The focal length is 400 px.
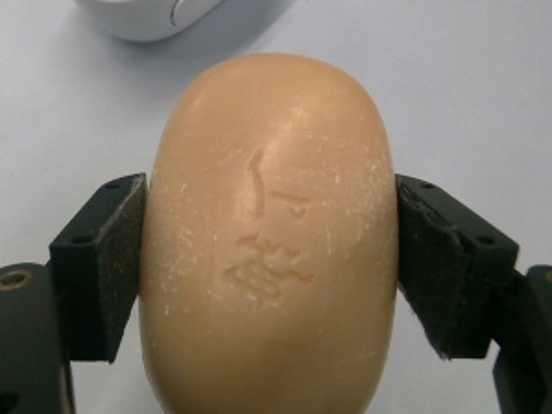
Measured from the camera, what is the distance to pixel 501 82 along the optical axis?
0.239 m

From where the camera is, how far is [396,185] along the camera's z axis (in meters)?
0.104

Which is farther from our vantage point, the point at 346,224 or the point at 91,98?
the point at 91,98

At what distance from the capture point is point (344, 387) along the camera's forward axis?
0.081m

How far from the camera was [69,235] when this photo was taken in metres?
0.071

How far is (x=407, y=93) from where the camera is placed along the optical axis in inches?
9.08

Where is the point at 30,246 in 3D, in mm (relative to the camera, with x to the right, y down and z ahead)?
(-120, 19, 185)

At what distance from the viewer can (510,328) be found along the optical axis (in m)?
0.074

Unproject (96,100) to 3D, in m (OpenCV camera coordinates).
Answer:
(-0.098, -0.058, 0.212)

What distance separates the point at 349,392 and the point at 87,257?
0.058 metres

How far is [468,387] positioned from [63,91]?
9.89 inches

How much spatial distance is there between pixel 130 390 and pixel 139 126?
5.16 inches

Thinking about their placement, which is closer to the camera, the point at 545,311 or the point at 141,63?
the point at 545,311

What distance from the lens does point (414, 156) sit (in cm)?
22.0

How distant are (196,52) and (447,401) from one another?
0.218 m

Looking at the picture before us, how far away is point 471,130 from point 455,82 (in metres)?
0.030

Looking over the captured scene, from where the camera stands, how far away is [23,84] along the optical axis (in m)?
0.211

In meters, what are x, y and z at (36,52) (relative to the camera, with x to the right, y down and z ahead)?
(-0.137, -0.088, 0.218)

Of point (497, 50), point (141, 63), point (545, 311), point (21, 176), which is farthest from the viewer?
point (497, 50)

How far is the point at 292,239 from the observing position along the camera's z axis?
0.259 feet

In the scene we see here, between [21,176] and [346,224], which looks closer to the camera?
[346,224]

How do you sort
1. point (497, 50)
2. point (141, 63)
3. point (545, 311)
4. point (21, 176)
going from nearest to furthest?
point (545, 311), point (21, 176), point (141, 63), point (497, 50)
